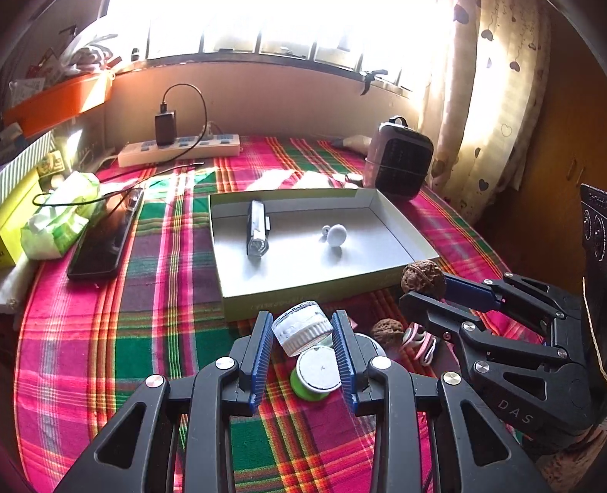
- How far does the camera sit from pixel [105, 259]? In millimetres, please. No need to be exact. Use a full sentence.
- The estimated depth of pixel [105, 259] from the camera is 185 mm.
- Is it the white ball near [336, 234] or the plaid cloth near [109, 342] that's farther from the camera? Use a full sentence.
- Comparing the plaid cloth near [109, 342] and the white ball near [336, 234], the more distant object is the white ball.
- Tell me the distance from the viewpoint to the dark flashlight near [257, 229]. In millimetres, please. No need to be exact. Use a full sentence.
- The image puts the dark flashlight near [257, 229] at a depth of 232 mm.
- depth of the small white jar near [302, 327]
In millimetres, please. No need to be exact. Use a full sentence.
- The estimated depth of the small white jar near [302, 327] from the camera is 102 mm.
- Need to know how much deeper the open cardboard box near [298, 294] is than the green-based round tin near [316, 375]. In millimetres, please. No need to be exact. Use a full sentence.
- The depth gap between the green-based round tin near [316, 375] and the farther open cardboard box near [298, 294] is 50 mm.
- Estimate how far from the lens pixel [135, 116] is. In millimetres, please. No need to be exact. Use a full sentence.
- The range from the camera to pixel [135, 116] is 407 mm.
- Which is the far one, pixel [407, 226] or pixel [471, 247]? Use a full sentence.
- Between pixel [407, 226] and pixel [471, 247], the one lying at greater depth is pixel [471, 247].
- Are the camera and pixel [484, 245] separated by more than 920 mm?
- No.
